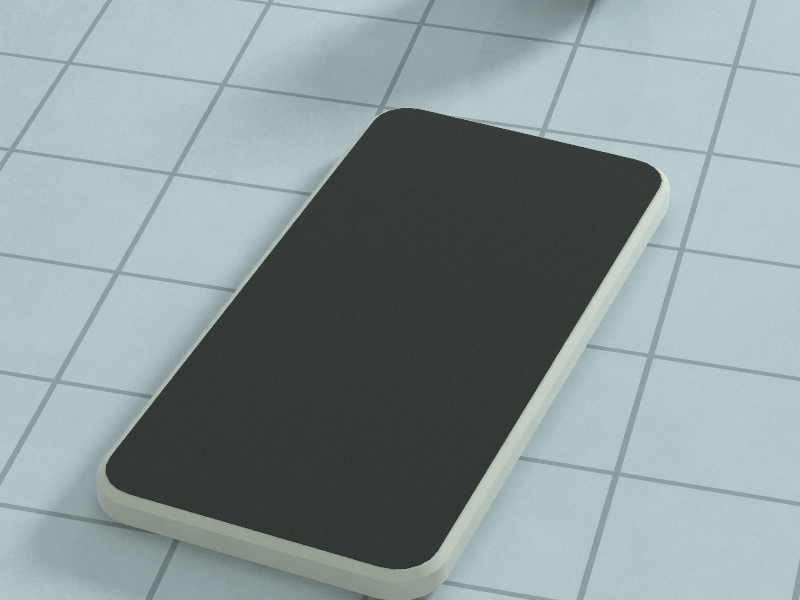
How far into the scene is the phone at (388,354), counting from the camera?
59.0 centimeters

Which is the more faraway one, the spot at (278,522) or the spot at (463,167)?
The spot at (463,167)

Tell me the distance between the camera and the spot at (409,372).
58.5 centimeters

